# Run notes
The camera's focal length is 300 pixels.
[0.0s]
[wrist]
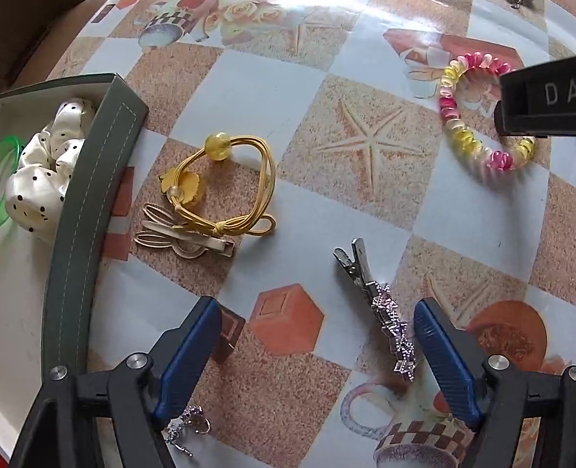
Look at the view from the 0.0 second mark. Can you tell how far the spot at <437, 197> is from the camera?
12.1 centimeters
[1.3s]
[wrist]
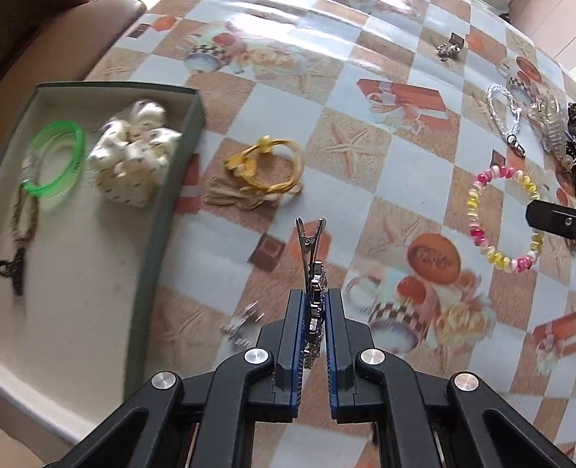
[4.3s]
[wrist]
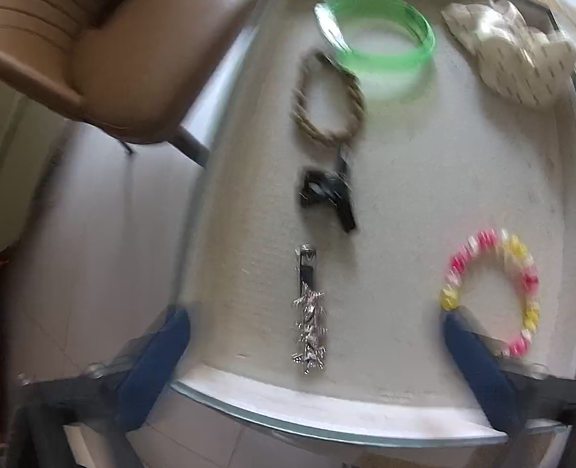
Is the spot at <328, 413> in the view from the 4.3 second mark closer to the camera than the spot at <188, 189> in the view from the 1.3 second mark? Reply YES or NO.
YES
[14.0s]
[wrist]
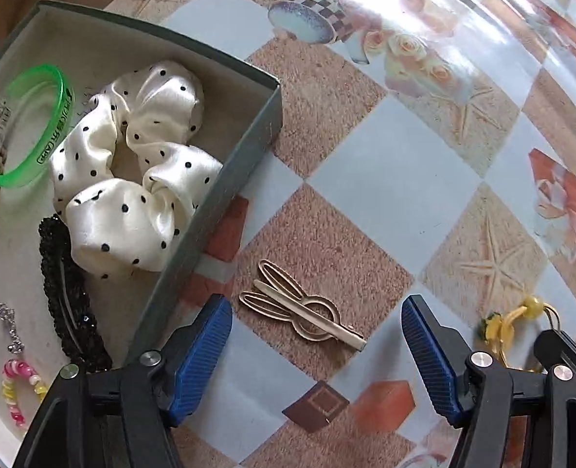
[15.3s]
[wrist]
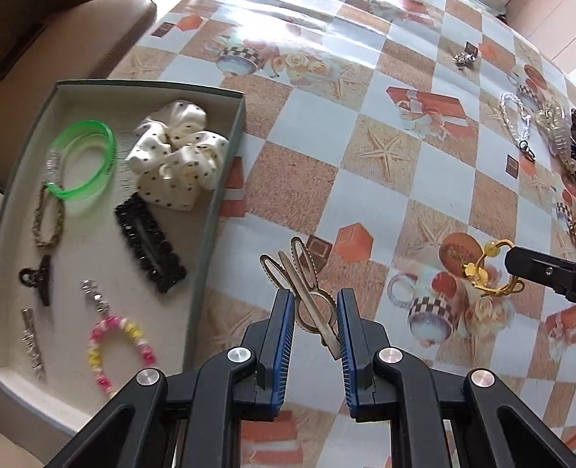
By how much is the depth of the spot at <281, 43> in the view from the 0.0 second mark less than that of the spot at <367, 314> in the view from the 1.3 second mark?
6.6 centimeters
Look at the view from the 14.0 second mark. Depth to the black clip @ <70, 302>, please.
11.2 centimeters
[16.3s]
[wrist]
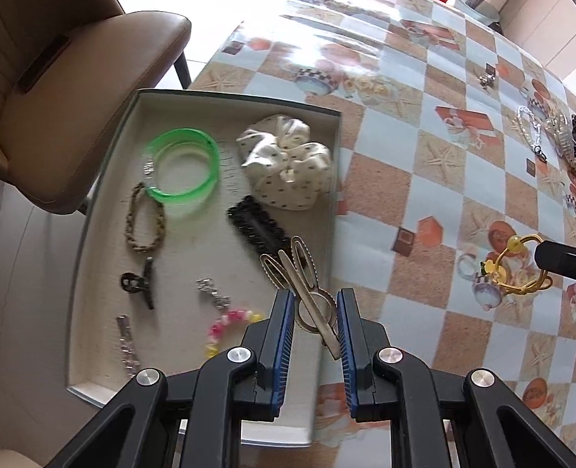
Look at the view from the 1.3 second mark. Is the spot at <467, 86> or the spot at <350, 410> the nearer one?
the spot at <350, 410>
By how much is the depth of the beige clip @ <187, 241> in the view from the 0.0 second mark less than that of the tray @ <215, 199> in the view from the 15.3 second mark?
6.0 centimeters
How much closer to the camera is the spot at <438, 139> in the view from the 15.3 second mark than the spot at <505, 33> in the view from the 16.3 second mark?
81.7 centimeters
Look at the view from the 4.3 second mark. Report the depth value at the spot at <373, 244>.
14.7 centimeters
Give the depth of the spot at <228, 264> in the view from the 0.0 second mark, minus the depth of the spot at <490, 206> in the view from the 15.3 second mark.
-11.8 centimeters
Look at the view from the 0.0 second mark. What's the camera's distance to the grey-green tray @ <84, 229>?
12.8 centimeters
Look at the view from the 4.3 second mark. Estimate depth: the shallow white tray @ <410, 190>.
14.7 centimeters
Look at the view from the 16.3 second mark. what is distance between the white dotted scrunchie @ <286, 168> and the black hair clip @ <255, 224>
5.4 centimeters
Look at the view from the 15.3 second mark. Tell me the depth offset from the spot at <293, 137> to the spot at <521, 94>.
4.2 centimeters
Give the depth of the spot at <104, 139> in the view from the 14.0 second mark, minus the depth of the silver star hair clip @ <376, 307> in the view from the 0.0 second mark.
-2.0 centimeters
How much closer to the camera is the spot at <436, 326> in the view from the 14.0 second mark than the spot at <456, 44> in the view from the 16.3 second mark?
26.3 centimeters
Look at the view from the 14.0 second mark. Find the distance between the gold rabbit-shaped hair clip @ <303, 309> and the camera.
12.2 centimeters
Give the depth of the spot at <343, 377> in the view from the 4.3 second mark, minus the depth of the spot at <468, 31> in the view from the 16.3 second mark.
-21.9 centimeters
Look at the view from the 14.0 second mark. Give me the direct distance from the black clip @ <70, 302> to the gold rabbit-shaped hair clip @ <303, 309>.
11.0 centimeters
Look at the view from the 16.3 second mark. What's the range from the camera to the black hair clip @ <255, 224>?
25.4 centimeters
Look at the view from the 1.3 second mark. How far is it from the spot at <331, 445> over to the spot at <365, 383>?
17.4 centimeters
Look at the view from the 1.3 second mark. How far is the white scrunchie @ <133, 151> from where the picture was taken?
16.9 centimeters
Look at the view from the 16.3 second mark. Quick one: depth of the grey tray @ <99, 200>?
23.0 centimeters
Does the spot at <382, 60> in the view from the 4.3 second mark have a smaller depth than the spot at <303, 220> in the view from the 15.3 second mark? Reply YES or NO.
YES
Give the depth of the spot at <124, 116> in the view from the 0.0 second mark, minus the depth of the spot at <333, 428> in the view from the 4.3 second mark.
2.4 centimeters
